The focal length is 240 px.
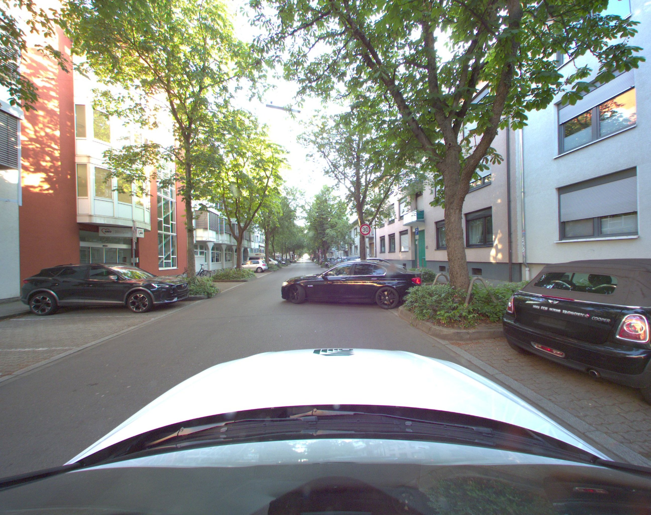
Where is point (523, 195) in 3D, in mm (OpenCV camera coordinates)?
(7901, -2444, 9954)

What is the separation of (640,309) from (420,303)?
3272 millimetres

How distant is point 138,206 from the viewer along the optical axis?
14040mm

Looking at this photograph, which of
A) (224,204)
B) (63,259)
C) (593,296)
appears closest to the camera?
(593,296)

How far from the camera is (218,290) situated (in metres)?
11.5

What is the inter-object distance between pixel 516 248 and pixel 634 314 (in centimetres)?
957

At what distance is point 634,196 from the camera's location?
264 inches

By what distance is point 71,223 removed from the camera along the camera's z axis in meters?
11.5

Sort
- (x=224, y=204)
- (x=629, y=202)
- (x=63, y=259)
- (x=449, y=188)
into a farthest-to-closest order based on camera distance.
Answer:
(x=224, y=204) > (x=63, y=259) > (x=629, y=202) > (x=449, y=188)

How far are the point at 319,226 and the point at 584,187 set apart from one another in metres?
34.2

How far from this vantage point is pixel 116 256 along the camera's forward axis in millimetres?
14730

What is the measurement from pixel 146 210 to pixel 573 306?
1877 cm

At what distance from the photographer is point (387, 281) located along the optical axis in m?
7.27

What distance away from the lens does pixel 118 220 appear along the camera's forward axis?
12813 millimetres

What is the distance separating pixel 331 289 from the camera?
7770 millimetres

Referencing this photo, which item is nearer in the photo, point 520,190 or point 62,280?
point 62,280

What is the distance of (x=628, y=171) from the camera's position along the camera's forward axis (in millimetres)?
6863

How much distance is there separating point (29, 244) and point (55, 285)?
4.60 metres

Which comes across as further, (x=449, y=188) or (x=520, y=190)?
(x=520, y=190)

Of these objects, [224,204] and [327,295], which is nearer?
[327,295]

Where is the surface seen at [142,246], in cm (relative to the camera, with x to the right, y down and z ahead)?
(-1267, -63, 1648)

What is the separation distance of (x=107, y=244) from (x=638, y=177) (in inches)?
888

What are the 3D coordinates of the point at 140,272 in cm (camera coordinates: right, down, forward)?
(-672, 58, 866)
